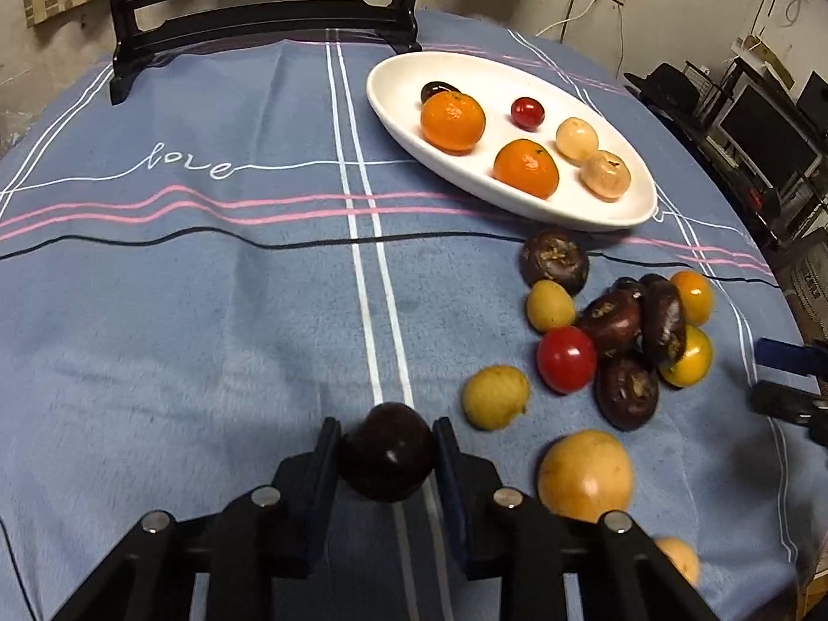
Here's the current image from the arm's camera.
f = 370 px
Query: Someone behind the camera has a finger on the glossy red fruit at column 564, row 354. Should I tell them to slide it left or right to reach the dark faceted fruit at column 386, row 457?
Result: Left
Query: Which statement about distance from the camera is true: the glossy red fruit at column 564, row 354 is nearer or the dark faceted fruit at column 386, row 457 is nearer?
Result: The dark faceted fruit is nearer
Query: Would a gripper moving from the glossy red fruit at column 564, row 354 to the dark faceted fruit at column 386, row 457 need to go leftward in the frame?
Result: Yes
